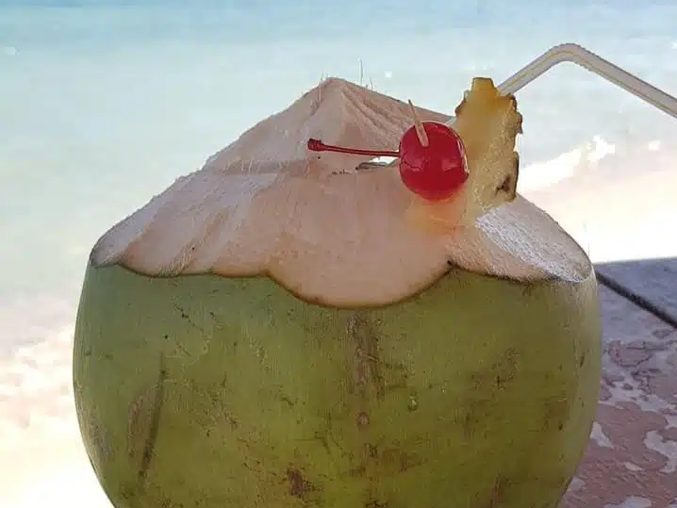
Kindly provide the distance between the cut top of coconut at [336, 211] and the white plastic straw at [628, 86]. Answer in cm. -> ~10.2 centimetres
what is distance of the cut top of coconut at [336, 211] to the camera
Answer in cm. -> ~45.1 centimetres
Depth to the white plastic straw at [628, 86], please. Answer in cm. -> ~46.0 centimetres
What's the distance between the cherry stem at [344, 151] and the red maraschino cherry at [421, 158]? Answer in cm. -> ~2.9 centimetres
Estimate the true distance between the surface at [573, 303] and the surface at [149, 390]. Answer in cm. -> ~13.9 centimetres
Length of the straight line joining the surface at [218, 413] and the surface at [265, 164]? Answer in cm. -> ~8.7 centimetres
